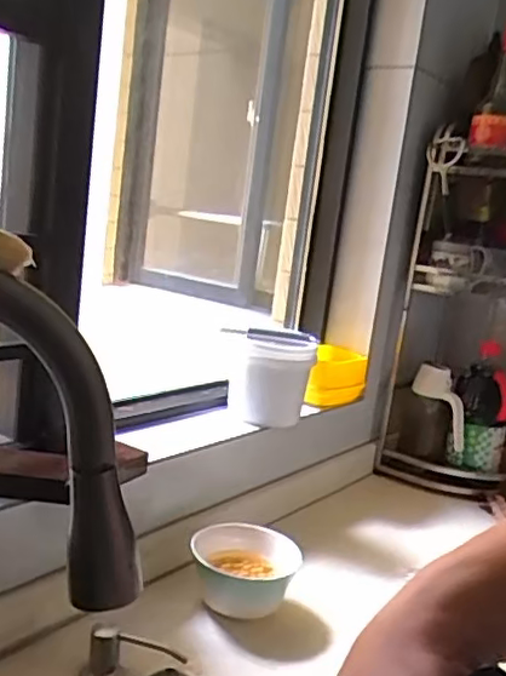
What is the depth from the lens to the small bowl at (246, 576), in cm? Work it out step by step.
Opposite edges: (191, 554), (303, 554)
Physical size across the view ≈ 13.4 cm
Size in pixels = 303 − 191 = 112 px
Focal length ≈ 700 px
Depth = focal length × physical size ÷ size in pixels = 700 × 13.4 ÷ 112 = 83.8 cm
